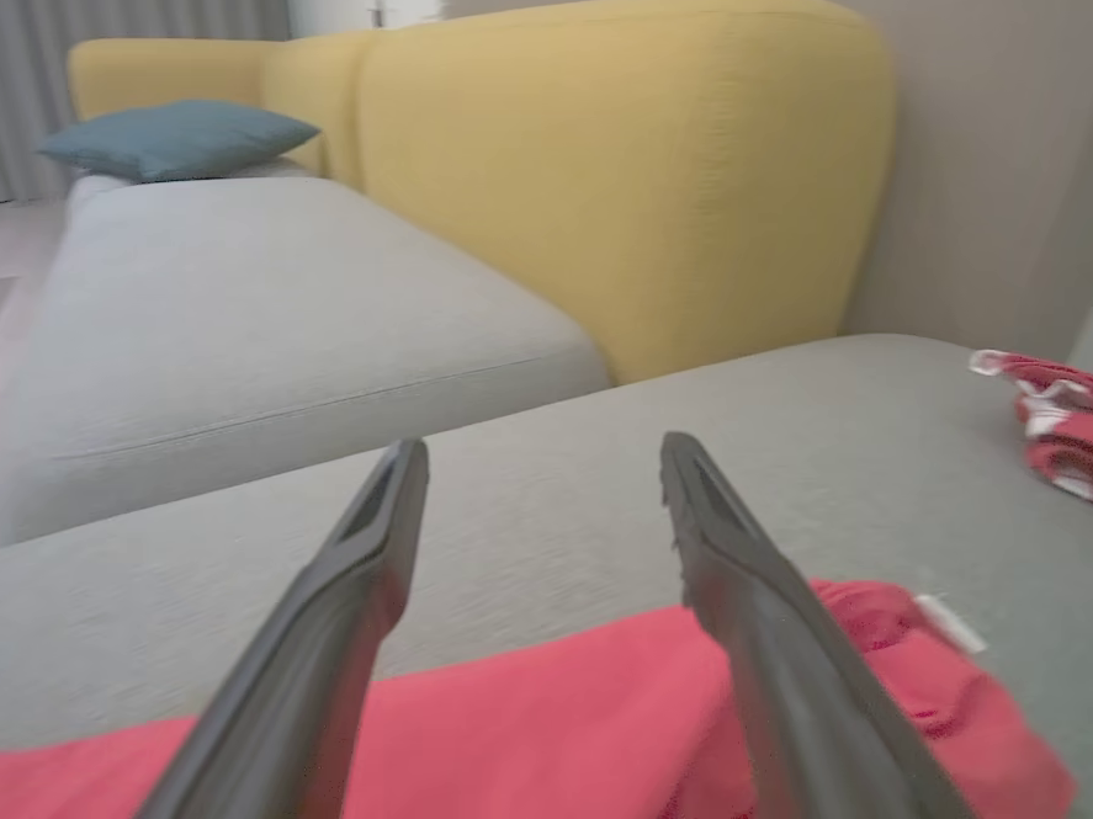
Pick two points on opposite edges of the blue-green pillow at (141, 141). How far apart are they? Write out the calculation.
True size ≈ 65.9 cm
Edge pixels: (38, 149), (318, 130)
Apparent size = √((318 − 38)² + (149 − 130)²) = 281 px
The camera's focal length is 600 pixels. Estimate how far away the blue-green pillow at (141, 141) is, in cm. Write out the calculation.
Distance = focal length × true size ÷ apparent size = 600 × 65.9 ÷ 281 = 140.7 cm
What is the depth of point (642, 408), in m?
0.431
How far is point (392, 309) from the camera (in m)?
0.624
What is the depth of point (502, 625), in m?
0.247
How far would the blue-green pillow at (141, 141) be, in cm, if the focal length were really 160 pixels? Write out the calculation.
Distance = focal length × true size ÷ apparent size = 160 × 65.9 ÷ 281 = 37.5 cm
